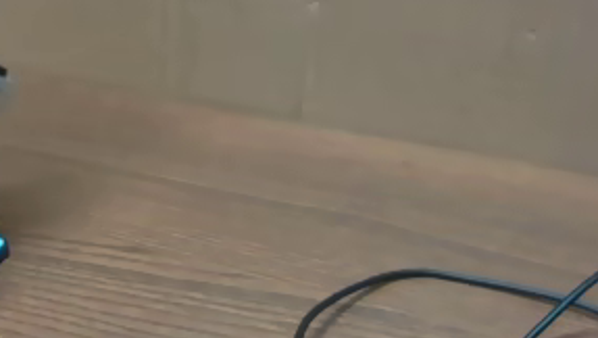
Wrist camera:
Could you check if the spot at column 317, row 38 is closer to the camera than 40 cm? Yes or no? No.
Measure how far the spot at column 171, row 145 and the spot at column 286, row 51 are from each other. The Euclidean distance from the spot at column 171, row 145 to the spot at column 286, row 51 measures 13.7 cm.
From where the camera is, is the spot at column 509, row 272 the more distant one compared to the spot at column 40, row 99? Yes or no? No.
Estimate the real-world distance between the spot at column 40, row 99 and the spot at column 511, row 336. The Euclidean distance from the spot at column 40, row 99 to the spot at column 511, row 336 measures 48.9 cm.
